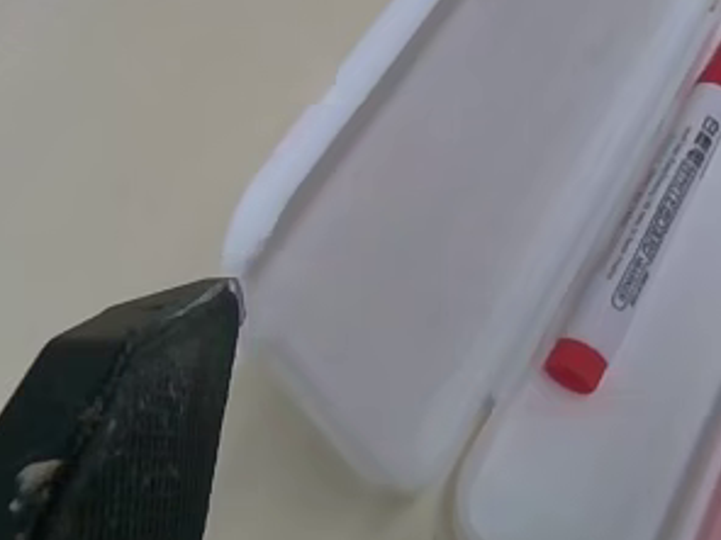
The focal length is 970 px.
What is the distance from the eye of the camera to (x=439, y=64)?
7.06 inches

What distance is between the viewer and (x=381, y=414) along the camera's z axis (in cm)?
19.2

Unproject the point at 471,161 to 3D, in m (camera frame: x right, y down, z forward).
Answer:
(0.023, -0.022, 0.196)

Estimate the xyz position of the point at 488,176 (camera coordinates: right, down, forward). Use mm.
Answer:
(27, -20, 203)

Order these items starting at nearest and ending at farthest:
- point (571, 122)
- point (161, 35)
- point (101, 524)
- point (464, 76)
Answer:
point (101, 524) < point (464, 76) < point (571, 122) < point (161, 35)

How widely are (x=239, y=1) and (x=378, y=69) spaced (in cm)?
15.5

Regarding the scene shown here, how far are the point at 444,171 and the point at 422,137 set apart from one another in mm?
11

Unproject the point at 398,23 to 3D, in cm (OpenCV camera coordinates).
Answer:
(0.7, -4.2, 16.1)

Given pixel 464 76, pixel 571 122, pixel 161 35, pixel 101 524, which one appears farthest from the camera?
pixel 161 35

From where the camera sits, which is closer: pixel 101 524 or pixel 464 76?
pixel 101 524

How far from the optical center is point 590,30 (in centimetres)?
22.4

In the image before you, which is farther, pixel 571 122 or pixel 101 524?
pixel 571 122

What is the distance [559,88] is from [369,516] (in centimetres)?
10.6

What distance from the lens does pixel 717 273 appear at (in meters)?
0.235

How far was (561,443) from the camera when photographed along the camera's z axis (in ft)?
0.719

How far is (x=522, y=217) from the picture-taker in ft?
0.717

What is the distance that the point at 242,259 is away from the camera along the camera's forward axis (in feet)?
0.484

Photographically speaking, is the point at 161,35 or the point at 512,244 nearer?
the point at 512,244

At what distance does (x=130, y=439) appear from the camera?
0.249 feet

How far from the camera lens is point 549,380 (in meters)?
0.225

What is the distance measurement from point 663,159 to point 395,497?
0.109 metres

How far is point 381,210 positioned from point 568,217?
7.1cm

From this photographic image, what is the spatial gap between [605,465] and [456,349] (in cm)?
4.5
